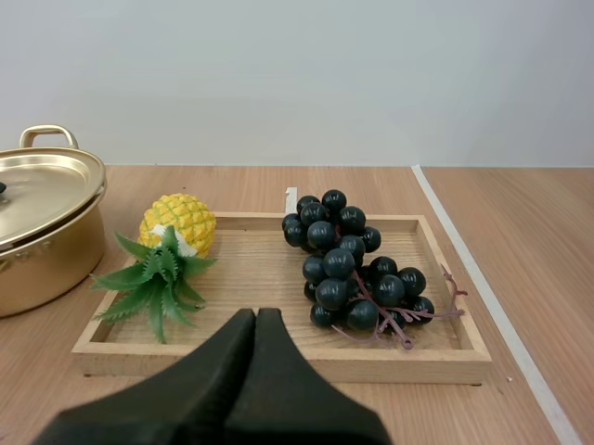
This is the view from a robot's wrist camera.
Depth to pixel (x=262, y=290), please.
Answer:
about 28.8 cm
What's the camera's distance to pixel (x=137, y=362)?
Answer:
about 22.9 cm
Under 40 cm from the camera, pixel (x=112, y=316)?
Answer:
yes
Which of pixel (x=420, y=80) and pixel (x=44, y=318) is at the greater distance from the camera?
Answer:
pixel (x=420, y=80)
